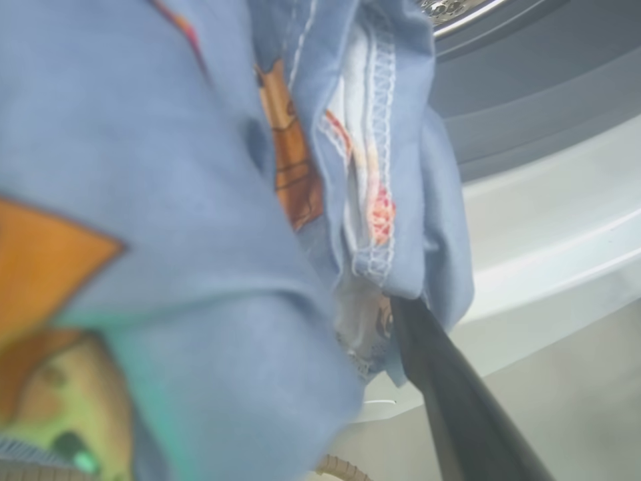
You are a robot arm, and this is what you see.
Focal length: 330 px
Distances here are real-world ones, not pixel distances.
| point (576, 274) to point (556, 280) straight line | 9 millimetres |
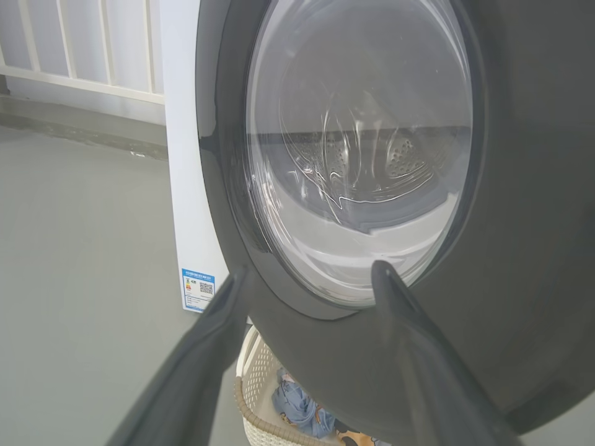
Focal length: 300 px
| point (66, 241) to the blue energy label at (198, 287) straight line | 476 millimetres |
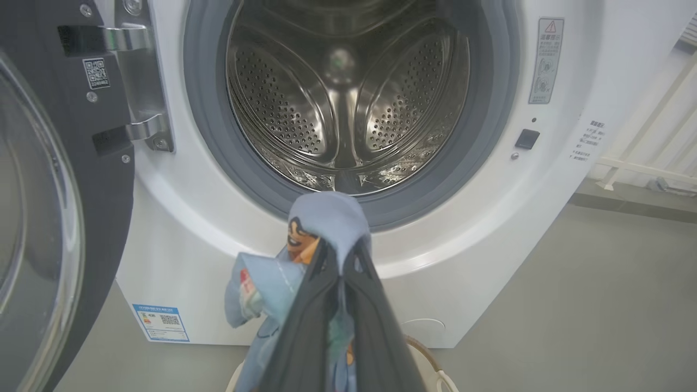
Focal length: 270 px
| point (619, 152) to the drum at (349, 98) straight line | 1628 millimetres |
